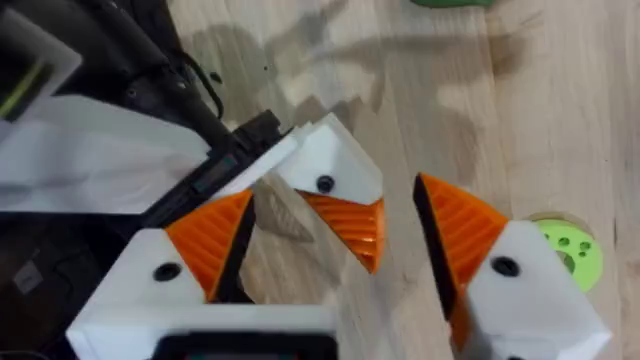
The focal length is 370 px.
Question: Measure the green disc seen at (569, 251) for me, longest side. Roughly is fine.
Answer: 7 cm

